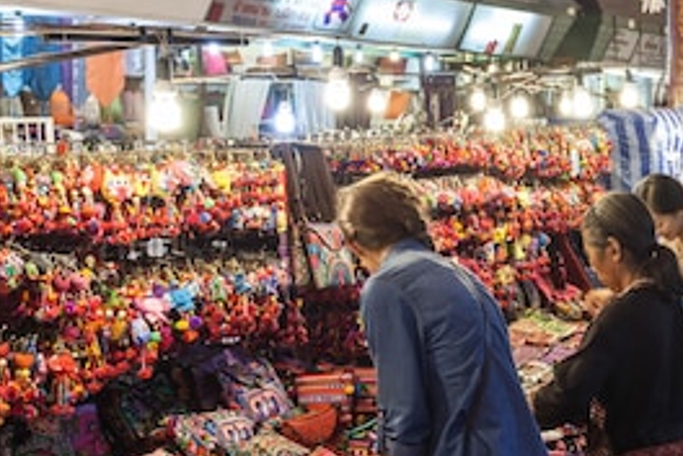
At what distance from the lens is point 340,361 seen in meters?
6.29

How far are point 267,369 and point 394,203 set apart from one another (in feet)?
7.73

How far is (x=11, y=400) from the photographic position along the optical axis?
4.58m

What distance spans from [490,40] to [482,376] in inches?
675

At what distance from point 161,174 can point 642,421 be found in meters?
1.99

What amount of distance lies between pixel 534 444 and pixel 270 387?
235 cm

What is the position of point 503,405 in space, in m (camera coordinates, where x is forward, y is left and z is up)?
(3.45, -0.37, -0.40)

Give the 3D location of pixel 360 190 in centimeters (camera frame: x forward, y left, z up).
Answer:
(363, -5, 9)

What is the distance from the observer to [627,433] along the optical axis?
4158 millimetres

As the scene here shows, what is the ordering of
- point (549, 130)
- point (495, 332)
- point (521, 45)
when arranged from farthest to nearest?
1. point (521, 45)
2. point (549, 130)
3. point (495, 332)

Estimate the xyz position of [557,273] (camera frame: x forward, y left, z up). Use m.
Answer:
(8.53, -1.21, -0.25)

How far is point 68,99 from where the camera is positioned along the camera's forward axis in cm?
1282

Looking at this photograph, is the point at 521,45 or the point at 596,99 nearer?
the point at 596,99

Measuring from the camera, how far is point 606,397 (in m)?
4.17

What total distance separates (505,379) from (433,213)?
362 cm

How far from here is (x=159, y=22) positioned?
13.2 meters

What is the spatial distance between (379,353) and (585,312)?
4518 millimetres

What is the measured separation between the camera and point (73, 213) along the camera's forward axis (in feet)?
16.1

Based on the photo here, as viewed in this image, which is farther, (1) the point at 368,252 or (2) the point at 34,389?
(2) the point at 34,389

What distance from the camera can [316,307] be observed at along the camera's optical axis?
20.5ft

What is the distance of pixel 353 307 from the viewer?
20.7ft

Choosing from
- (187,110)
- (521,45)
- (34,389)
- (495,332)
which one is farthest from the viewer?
(521,45)

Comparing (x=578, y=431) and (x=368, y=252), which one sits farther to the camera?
(x=578, y=431)
